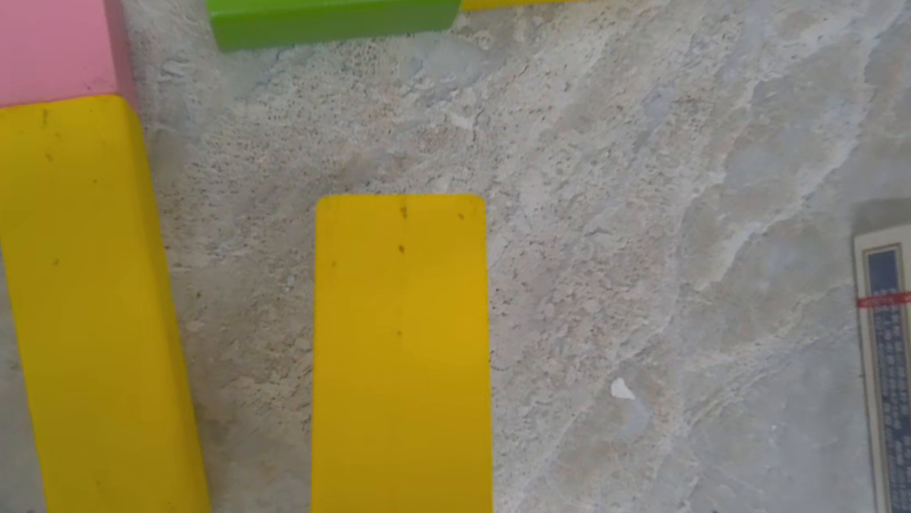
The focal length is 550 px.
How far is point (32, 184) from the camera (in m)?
0.116
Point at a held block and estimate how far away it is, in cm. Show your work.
Position in the image: (402, 411)
Edges: (311, 497), (492, 497)
Size in pixels = 492 - 311 = 181 px
Physical size ≈ 2.9 cm
Distance from the camera = focal length · physical size / size in pixels = 550 · 2.9 / 181 = 8.8 cm
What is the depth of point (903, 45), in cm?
16.3
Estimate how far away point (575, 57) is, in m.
0.151
